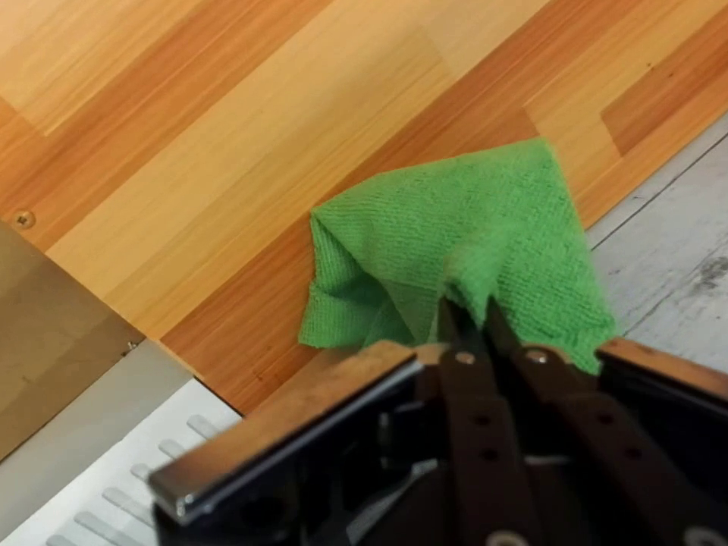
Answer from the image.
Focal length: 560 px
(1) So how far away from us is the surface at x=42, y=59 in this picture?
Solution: about 207 millimetres
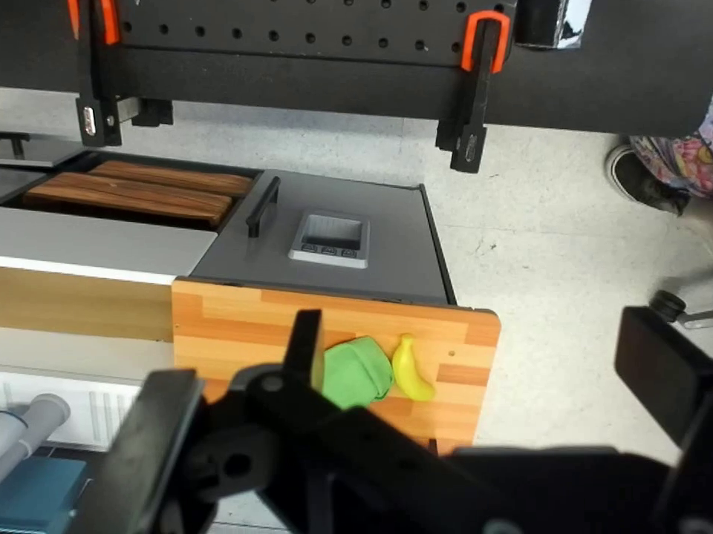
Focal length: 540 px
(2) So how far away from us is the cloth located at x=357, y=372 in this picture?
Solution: about 639 millimetres
